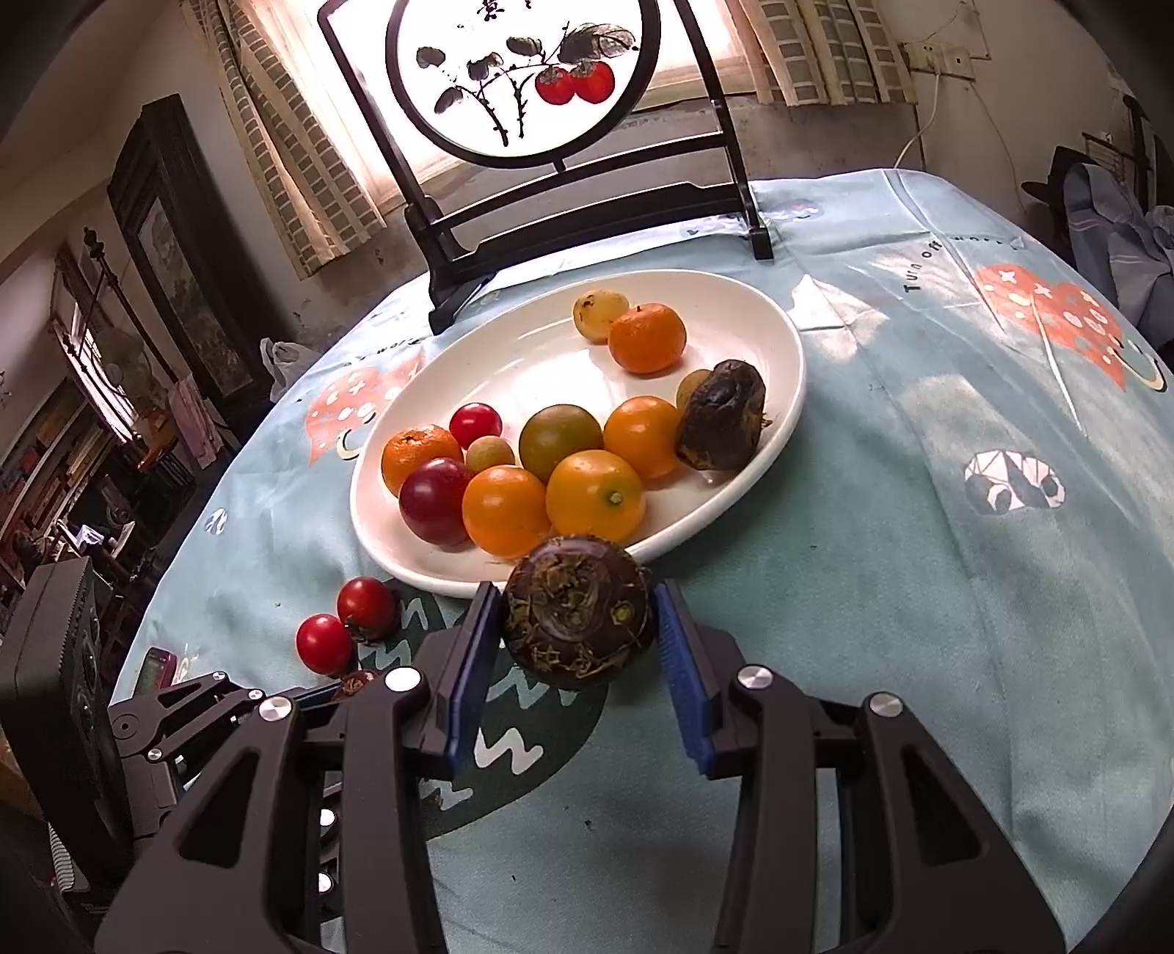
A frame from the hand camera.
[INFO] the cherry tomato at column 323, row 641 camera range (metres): 0.184
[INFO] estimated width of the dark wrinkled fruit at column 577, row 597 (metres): 0.038
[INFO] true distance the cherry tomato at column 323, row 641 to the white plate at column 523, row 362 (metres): 0.226
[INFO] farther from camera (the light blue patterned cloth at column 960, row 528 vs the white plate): white plate
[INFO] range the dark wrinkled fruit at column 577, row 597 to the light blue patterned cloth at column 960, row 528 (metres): 0.141
